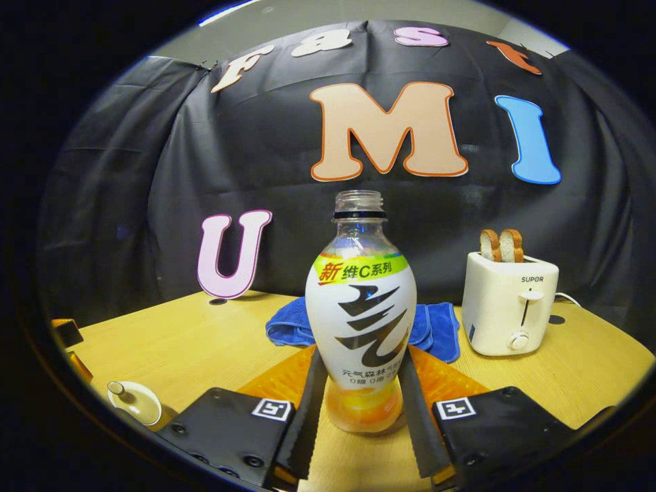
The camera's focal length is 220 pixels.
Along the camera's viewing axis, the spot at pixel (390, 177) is 504 millimeters out.
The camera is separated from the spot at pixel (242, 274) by 631 millimeters.
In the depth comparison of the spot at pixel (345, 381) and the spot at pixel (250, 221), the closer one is the spot at pixel (345, 381).
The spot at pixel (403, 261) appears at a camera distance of 104 millimeters.
